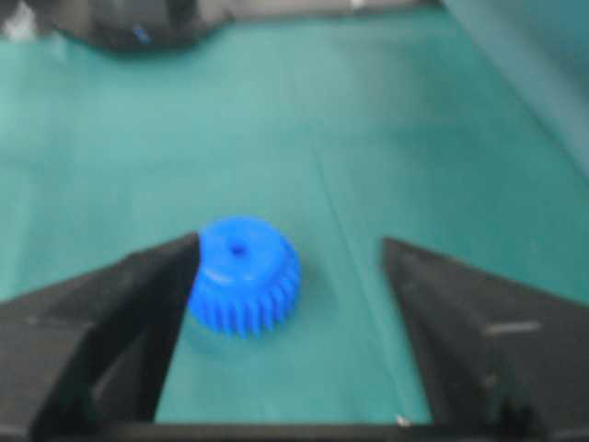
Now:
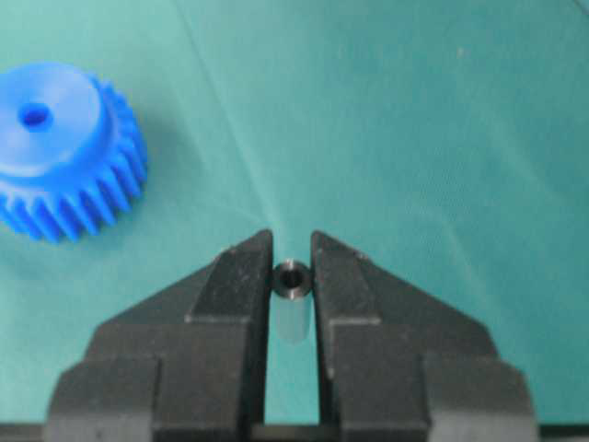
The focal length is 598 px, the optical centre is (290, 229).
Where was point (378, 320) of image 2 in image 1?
on the gripper
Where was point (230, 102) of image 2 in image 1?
[358, 257]
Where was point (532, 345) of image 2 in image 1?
out of view
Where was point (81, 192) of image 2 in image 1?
[259, 302]
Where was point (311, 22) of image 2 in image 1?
[419, 209]
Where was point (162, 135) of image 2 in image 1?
[309, 274]
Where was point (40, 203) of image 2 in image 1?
[232, 306]
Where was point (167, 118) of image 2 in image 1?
[313, 262]
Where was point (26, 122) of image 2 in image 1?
[233, 250]
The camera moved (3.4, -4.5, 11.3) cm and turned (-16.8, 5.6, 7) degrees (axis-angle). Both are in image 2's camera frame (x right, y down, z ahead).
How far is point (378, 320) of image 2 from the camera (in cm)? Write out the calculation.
In image 1: it moves with the camera, so can't triangulate
Depth ~ 9.7 cm
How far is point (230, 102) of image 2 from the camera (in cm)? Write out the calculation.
In image 1: (358, 257)
Lens distortion: small
With the camera's turn undone = (358, 257) rotated by (16.8, -5.6, -7) degrees = (292, 74)
Shift in x = 292 - 230 = 62 px
Pixels from centre = 292 - 290 = 2 px
Depth = (focal length * move right - pixels from centre * move ahead) / shift = (598 * 3.4 - 2 * 11.3) / 62 = (2033.2 - 22.6) / 62 = 2010.6 / 62 = 32.4 cm
